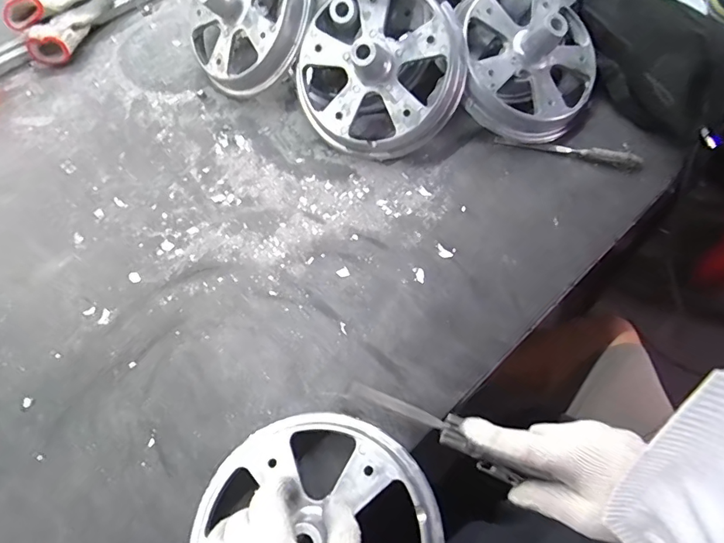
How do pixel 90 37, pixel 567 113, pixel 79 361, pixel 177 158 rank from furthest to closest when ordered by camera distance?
pixel 90 37 → pixel 177 158 → pixel 567 113 → pixel 79 361

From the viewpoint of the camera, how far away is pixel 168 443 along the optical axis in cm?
44.7

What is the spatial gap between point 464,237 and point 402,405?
0.206m

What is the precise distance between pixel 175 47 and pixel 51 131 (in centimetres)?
21.3

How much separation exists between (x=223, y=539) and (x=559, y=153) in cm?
52.4

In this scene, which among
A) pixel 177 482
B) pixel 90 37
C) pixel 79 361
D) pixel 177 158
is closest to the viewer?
pixel 177 482

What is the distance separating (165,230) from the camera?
1.829ft

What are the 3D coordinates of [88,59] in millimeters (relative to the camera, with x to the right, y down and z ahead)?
(-407, -315, 695)

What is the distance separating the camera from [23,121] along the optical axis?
2.088ft

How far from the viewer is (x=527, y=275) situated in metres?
0.500

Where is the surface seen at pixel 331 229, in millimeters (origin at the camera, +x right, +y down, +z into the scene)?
(-36, -50, 551)

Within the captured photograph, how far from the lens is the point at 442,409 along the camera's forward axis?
44.9 cm

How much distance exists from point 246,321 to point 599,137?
45.9 cm

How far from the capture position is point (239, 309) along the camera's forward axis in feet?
1.661

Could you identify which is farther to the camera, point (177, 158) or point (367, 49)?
point (177, 158)

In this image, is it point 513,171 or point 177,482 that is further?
point 513,171

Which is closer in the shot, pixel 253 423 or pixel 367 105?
pixel 253 423

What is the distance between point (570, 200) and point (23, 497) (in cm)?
62.2

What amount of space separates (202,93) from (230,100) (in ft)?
0.146

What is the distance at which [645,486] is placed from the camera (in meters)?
0.340

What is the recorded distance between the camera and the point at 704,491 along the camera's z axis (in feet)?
1.060

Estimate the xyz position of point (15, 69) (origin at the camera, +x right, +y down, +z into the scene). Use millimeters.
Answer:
(-519, -302, 700)

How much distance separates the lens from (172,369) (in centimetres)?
47.9
